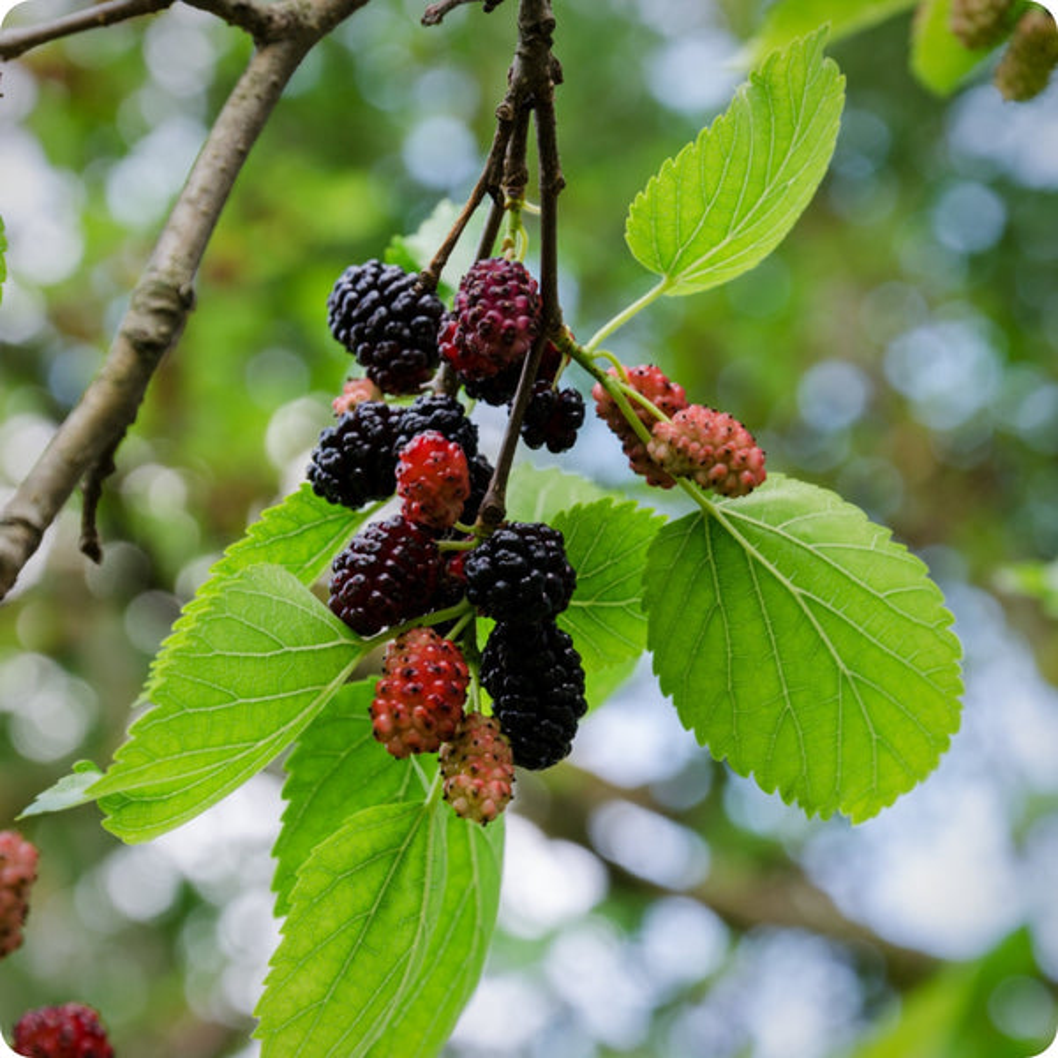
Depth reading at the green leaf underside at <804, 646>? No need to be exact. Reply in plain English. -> Its depth is about 11 in.
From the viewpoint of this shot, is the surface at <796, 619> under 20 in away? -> yes
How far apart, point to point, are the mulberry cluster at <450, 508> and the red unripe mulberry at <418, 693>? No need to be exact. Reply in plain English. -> ~1 in
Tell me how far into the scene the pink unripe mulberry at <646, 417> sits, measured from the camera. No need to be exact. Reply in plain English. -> Depth: 11 in.
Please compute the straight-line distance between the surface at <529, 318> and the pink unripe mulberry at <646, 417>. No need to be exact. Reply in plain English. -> Straight line: 1 in.
